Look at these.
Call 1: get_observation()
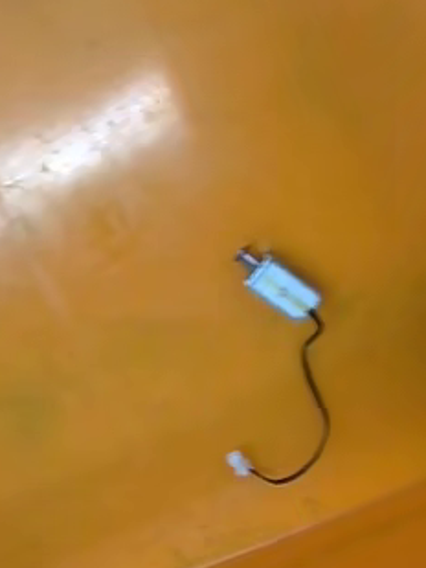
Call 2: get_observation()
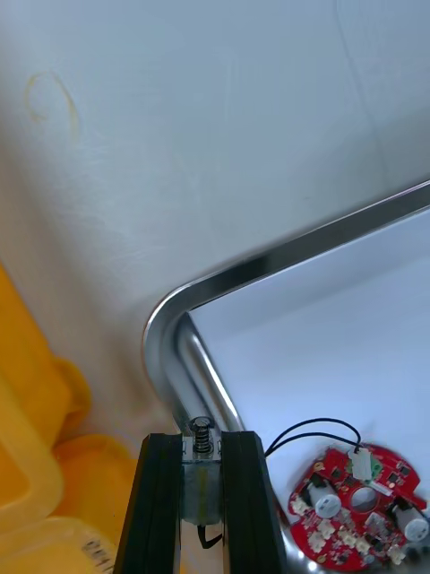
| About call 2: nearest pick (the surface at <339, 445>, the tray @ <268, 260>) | The tray @ <268, 260>. |
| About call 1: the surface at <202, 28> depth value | 21.1 cm. |
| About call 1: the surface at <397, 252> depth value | 22.1 cm. |
